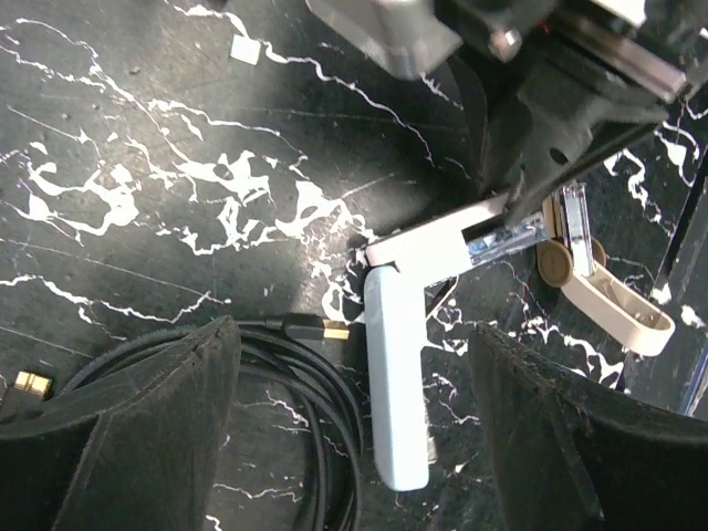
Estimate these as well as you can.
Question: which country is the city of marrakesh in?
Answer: morocco

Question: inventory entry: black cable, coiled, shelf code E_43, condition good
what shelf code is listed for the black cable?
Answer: the shelf code listed is E_43.

Question: Distance, the small white block at (245, 50) to pixel (558, 170) in cm?
Answer: It comes to 14.3 cm.

Question: What is the depth value of pixel (334, 406) in cm?
Answer: The camera is 22.2 cm from pixel (334, 406).

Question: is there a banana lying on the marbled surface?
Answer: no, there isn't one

Question: depth from camera for pixel (146, 316)
Use cm.
Answer: Maybe 20.9 cm.

Question: What's the distance from my viewpoint to pixel (23, 377) in cm?
Answer: Depth: 19.1 cm.

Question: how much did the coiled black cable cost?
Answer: i can't tell what the cable cost from a photo.

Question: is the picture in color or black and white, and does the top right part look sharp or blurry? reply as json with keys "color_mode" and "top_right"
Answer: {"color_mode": "color", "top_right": "blurry"}

